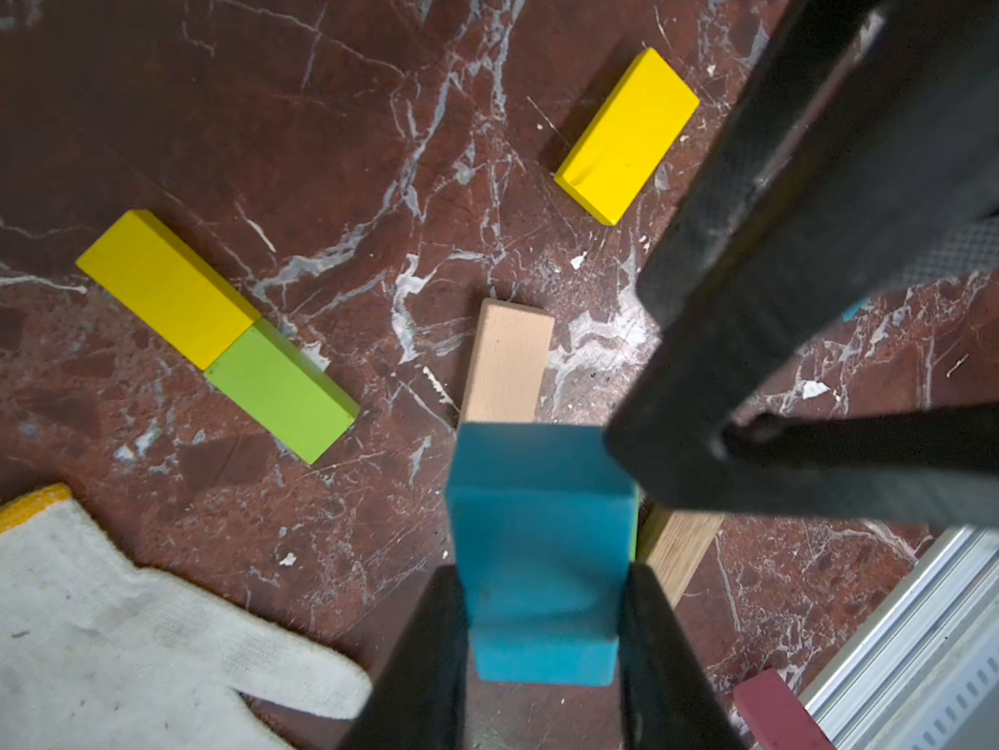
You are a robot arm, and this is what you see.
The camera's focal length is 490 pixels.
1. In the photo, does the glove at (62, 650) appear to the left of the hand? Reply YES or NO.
YES
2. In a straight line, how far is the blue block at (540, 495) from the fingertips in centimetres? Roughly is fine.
3 cm
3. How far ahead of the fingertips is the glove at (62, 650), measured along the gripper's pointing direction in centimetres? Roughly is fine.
5 cm
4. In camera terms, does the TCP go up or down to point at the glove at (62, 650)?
down
